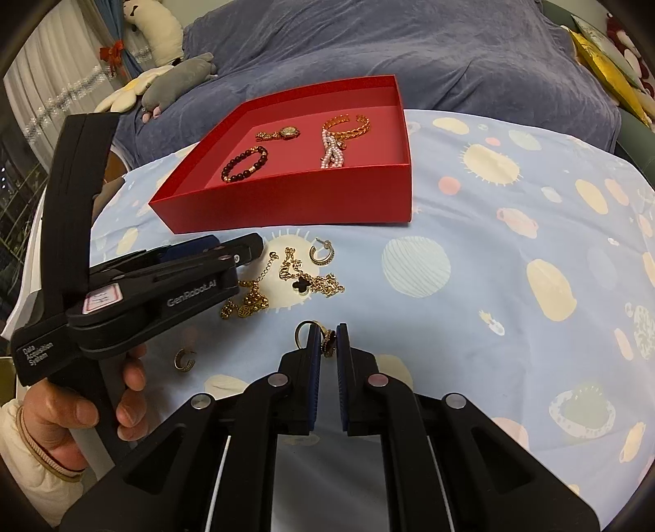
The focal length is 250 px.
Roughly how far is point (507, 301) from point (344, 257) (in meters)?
0.115

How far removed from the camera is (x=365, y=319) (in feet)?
0.480

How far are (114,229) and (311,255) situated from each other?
1.180 feet

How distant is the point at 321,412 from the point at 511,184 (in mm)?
240

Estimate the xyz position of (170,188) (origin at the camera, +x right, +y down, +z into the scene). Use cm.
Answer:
(-17.0, -8.4, 22.5)

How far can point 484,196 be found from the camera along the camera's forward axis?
17.7 centimetres

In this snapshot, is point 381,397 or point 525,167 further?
point 525,167

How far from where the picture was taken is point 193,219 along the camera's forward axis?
211 millimetres

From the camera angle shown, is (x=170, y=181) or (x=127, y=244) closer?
(x=170, y=181)

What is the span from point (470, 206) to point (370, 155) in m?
0.112

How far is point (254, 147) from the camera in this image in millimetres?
296

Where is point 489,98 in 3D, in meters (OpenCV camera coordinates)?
(0.465, -0.484, 0.491)

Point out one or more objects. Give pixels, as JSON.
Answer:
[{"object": "dark stone", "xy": [324, 340]}]

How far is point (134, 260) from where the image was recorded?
0.453ft

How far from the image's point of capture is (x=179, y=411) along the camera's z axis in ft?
0.189

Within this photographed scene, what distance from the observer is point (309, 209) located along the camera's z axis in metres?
0.179

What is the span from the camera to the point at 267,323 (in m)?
0.158

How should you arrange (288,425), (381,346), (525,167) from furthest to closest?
1. (525,167)
2. (381,346)
3. (288,425)
